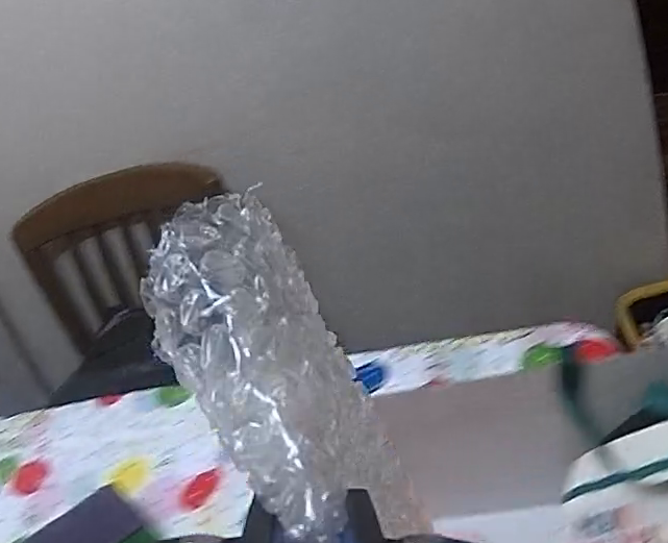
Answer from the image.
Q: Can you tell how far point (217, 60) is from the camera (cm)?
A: Approximately 122.2 cm
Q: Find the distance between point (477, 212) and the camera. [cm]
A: Approximately 133.9 cm
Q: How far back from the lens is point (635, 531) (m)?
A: Approximately 0.351 m
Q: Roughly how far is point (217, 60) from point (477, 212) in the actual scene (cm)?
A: Approximately 51.1 cm
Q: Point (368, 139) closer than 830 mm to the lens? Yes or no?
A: No
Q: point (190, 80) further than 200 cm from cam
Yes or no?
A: No
